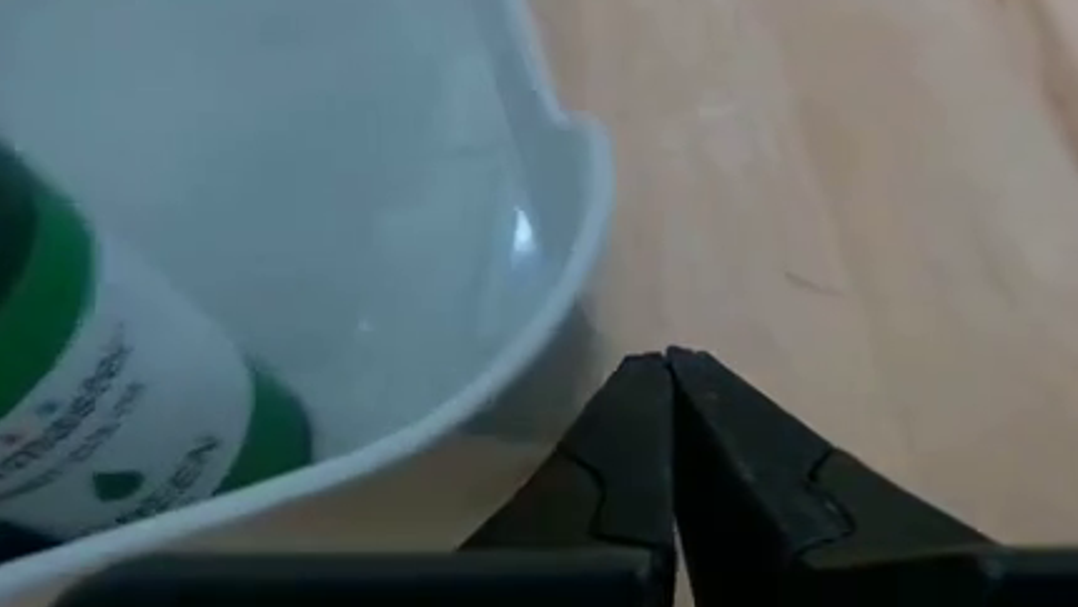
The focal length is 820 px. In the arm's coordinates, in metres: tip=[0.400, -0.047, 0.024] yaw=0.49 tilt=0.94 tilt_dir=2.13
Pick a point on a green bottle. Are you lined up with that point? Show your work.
Green bottle: at (1, 322)
Spot straight below the gripper: (661, 441)
Error right in the picture ≈ -0.062 m
Error up in the picture ≈ -0.009 m, ignoring height (the point only appears above the landing spot because of the viewpoint)
Picture right, in the arm's axes = (cos(yaw), sin(yaw)) = (cos(0.49), sin(0.49)) = (0.882, 0.471)
Picture up, in the arm's axes = (-sin(yaw), cos(yaw)) = (-0.471, 0.882)
Move = error right * picture right + error up * picture up = -0.062 * (0.882, 0.471) + (-0.009) * (-0.471, 0.882) = (-0.050, -0.037) m
Target = tip + move = (0.400, -0.047) + (-0.050, -0.037) = (0.350, -0.084) m
Length of the move = sqrt((-0.050)^2 + (-0.037)^2) = 0.062 m
Lined up (within 0.02 m)? 0.062 >= 0.02, so no
